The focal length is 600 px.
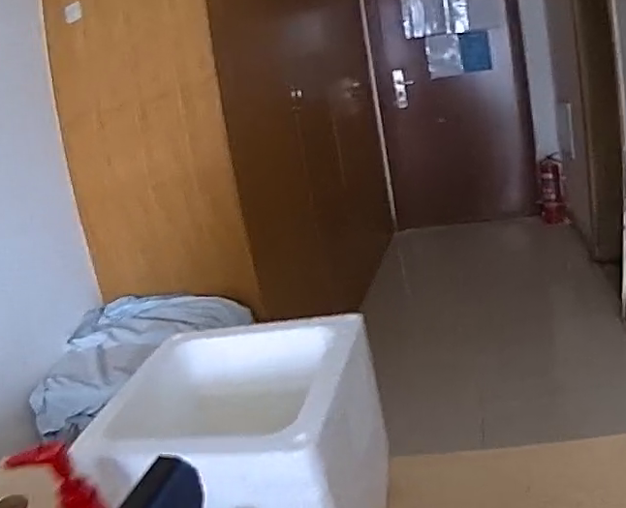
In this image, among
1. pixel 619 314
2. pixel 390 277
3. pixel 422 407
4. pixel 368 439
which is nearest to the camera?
pixel 368 439

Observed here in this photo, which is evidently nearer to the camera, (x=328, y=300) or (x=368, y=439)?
(x=368, y=439)

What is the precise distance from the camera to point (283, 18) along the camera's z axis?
2.206 m

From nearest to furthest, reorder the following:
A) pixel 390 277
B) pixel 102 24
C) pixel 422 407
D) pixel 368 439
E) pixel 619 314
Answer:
pixel 368 439
pixel 102 24
pixel 422 407
pixel 619 314
pixel 390 277

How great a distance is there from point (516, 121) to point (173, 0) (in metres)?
2.818

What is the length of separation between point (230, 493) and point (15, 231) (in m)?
1.514

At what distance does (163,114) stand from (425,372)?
52.48 inches

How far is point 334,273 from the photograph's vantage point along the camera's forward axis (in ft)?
8.513

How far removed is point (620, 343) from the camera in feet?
6.699

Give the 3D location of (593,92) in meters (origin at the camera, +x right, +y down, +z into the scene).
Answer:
(1.325, -0.813, 2.584)

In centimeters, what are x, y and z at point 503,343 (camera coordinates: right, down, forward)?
(76.3, 36.0, 229.3)

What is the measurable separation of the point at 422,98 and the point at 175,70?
256.3 cm

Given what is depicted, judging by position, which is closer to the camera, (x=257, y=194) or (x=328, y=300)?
(x=257, y=194)

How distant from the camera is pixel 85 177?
5.972ft

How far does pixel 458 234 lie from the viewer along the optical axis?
3.858m

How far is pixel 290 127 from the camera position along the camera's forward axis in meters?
2.218

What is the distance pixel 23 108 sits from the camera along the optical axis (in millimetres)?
1625

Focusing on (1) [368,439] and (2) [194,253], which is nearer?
(1) [368,439]

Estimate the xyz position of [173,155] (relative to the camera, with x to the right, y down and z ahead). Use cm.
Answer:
(-41.8, -29.1, 172.0)

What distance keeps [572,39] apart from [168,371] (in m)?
2.852

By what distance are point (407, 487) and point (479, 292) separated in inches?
97.38

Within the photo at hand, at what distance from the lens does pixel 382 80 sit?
391.6cm

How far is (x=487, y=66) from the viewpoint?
3712 millimetres
